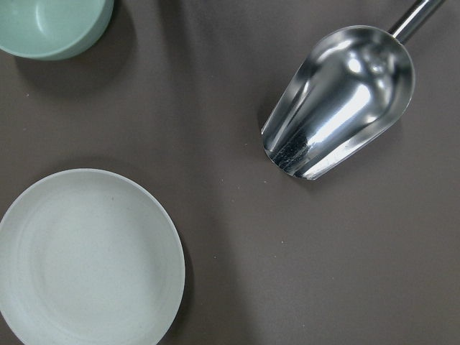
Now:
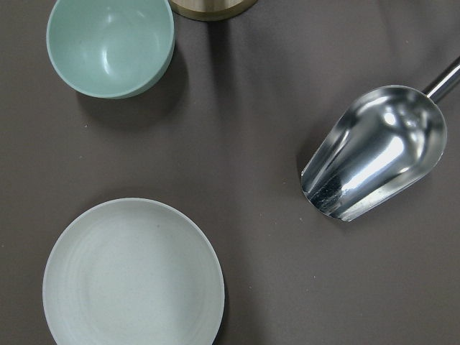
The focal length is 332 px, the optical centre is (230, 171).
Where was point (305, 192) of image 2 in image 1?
[268, 152]
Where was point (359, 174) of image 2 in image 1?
[324, 128]
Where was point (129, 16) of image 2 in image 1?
out of view
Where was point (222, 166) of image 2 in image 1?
[178, 130]
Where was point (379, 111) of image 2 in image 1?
[343, 57]
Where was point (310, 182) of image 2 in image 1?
[271, 141]
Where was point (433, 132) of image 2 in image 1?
[401, 76]
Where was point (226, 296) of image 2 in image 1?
[190, 268]
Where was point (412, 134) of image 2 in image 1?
[379, 81]
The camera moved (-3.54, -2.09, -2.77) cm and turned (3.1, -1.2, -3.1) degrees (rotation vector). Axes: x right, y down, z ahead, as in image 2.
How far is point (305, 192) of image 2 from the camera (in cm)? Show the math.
In image 1: (268, 152)
Lens distortion: small
With the camera's turn undone = (268, 152) rotated by (-3.1, 1.2, 3.1) degrees = (275, 172)
Disparity in x = 275 − 305 = -30 px
Pixels from centre = 275 − 230 = 45 px
Depth = (focal length × move right − pixels from centre × move ahead) / disparity = (332 × (-3.54) − 45 × (-2.77)) / (-30) = (-1175.28 − (-124.65)) / (-30) = -1050.63 / (-30) = 35.0 cm
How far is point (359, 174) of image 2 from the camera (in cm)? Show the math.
In image 1: (324, 128)
Lens distortion: small
With the camera's turn undone = (324, 128) rotated by (-3.1, 1.2, 3.1) degrees = (333, 151)
Disparity in x = 333 − 359 = -26 px
Pixels from centre = 333 − 230 = 103 px
Depth = (focal length × move right − pixels from centre × move ahead) / disparity = (332 × (-3.54) − 103 × (-2.77)) / (-26) = (-1175.28 − (-285.31)) / (-26) = -889.97 / (-26) = 34.2 cm
